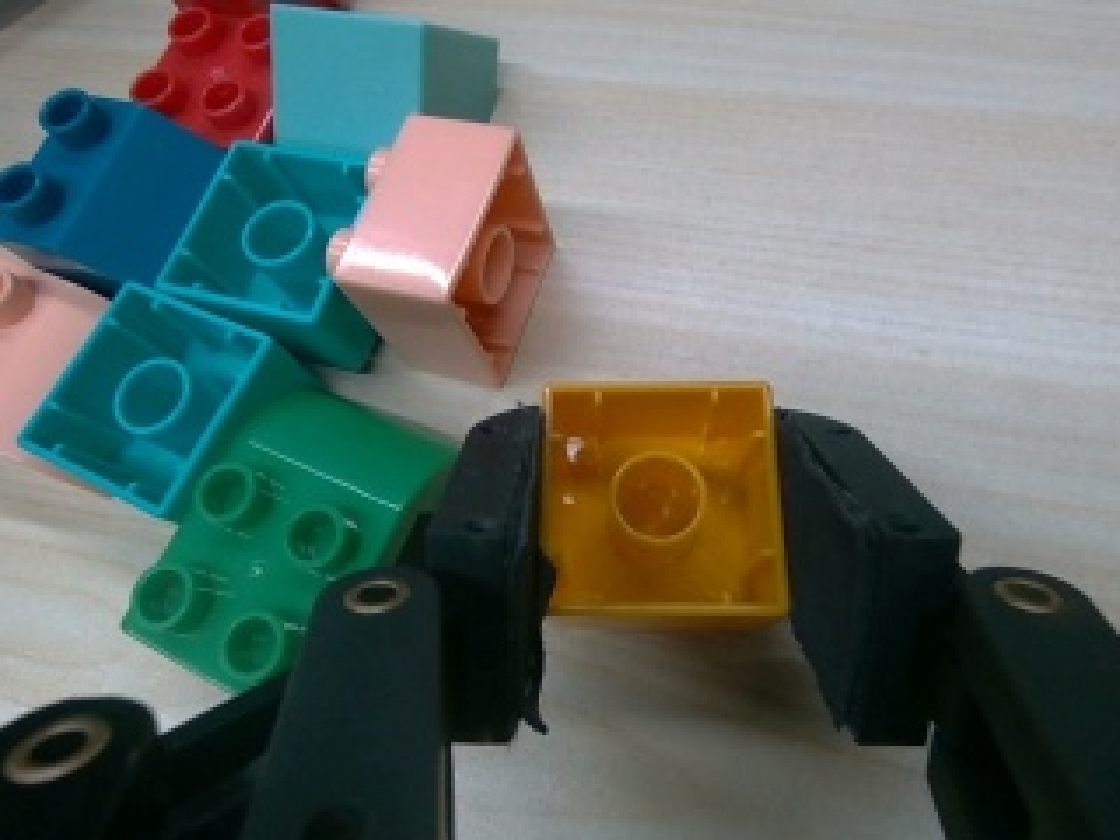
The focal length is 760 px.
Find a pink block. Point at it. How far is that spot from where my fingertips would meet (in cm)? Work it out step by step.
Where the fingertips would meet: at (653, 478), depth ≈ 11.2 cm
Pink block: at (439, 264), depth ≈ 11.0 cm
Ahead = object depth − fingertip depth = 11.0 − 11.2 = -0.2 cm
Right of the fingertips ≈ -3.1 cm
Down from the fingertips ≈ -3.1 cm
Total distance = √(ahead² + right² + down²) = √((-0.2)² + (-3.1)² + (-3.1)²) = 4.4 cm
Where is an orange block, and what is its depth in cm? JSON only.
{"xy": [635, 446], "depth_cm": 10.5}
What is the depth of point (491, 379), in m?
0.13
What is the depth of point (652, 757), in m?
0.11
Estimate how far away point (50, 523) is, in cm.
14.0
